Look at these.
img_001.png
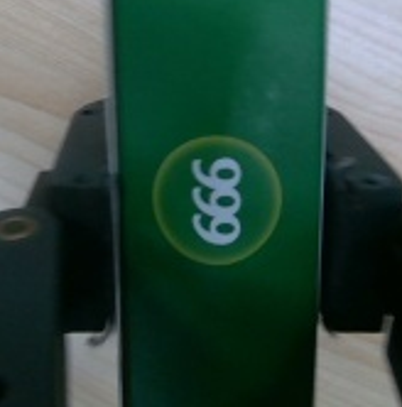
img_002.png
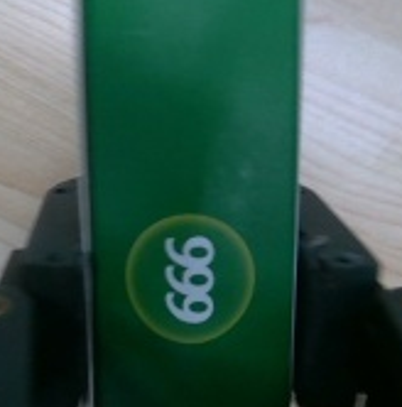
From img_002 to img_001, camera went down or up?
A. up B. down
B
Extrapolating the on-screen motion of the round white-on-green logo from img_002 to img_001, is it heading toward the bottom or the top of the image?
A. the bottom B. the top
B
